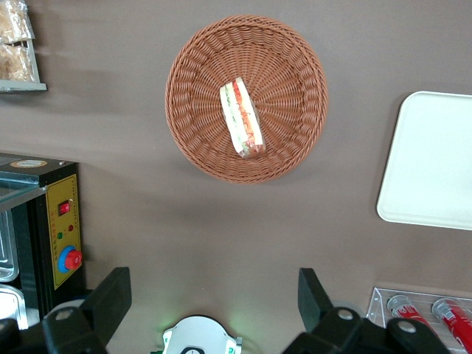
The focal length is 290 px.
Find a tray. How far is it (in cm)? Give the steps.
Position in the image: (435, 161)
Opposite edges: (423, 224), (435, 92)
Size in the image = √((435 - 423)² + (224 - 92)²) = 133 px
Actual size ≈ 26.9 cm
Depth = focal length · actual size / size in the image = 290 · 26.9 / 133 = 58.7 cm
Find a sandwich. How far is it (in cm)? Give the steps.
Position in the image: (242, 119)
Opposite edges: (226, 123), (256, 113)
Size in the image = √((256 - 226)² + (123 - 113)²) = 32 px
Actual size ≈ 5.3 cm
Depth = focal length · actual size / size in the image = 290 · 5.3 / 32 = 48.0 cm
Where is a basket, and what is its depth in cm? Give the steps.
Position in the image: (191, 95)
Opposite edges: (246, 15), (246, 183)
Size in the image = 183 - 15 = 168 px
Actual size ≈ 29.4 cm
Depth = focal length · actual size / size in the image = 290 · 29.4 / 168 = 50.8 cm
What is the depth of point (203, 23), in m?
0.53
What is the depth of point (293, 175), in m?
0.60
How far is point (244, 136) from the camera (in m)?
0.47
